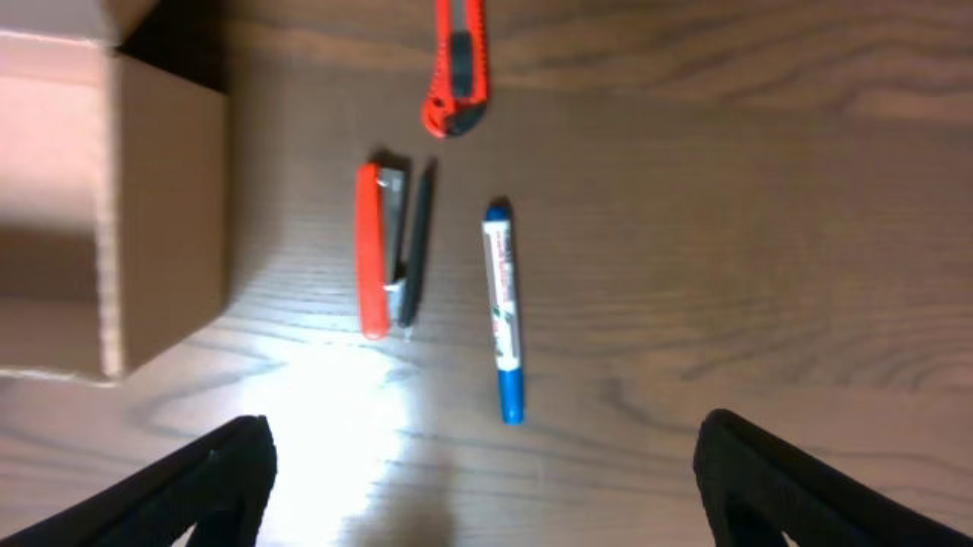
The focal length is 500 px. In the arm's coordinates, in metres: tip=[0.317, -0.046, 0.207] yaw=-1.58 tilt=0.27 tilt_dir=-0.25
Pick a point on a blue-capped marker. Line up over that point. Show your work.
Blue-capped marker: at (497, 248)
Going straight down, the gripper lands at: (460, 270)
Gap right in the picture ~ 0.022 m
Gap up in the picture ~ 0.016 m
Picture right, in the arm's axes = (cos(yaw), sin(yaw)) = (cos(-1.58), sin(-1.58)) = (-0.009, -1.000)
Picture up, in the arm's axes = (-sin(yaw), cos(yaw)) = (1.000, -0.009)
Move = gap right * picture right + gap up * picture up = 0.022 * (-0.009, -1.000) + 0.016 * (1.000, -0.009) = (0.016, -0.022) m
Target = tip + move = (0.317, -0.046) + (0.016, -0.022) = (0.333, -0.068) m
Distance to move = sqrt(0.016**2 + (-0.022)**2) = 0.027 m
Already lined up (within 0.02 m)? 0.027 >= 0.02, so no
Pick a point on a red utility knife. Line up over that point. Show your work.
Red utility knife: at (453, 107)
Going straight down, the gripper lands at: (460, 270)
Gap right in the picture ~ -0.004 m
Gap up in the picture ~ 0.097 m
Picture right, in the arm's axes = (cos(yaw), sin(yaw)) = (cos(-1.58), sin(-1.58)) = (-0.009, -1.000)
Picture up, in the arm's axes = (-sin(yaw), cos(yaw)) = (1.000, -0.009)
Move = gap right * picture right + gap up * picture up = -0.004 * (-0.009, -1.000) + 0.097 * (1.000, -0.009) = (0.097, 0.003) m
Target = tip + move = (0.317, -0.046) + (0.097, 0.003) = (0.414, -0.043) m
Distance to move = sqrt(0.097**2 + 0.003**2) = 0.097 m
Already lined up (within 0.02 m)? 0.097 >= 0.02, so no
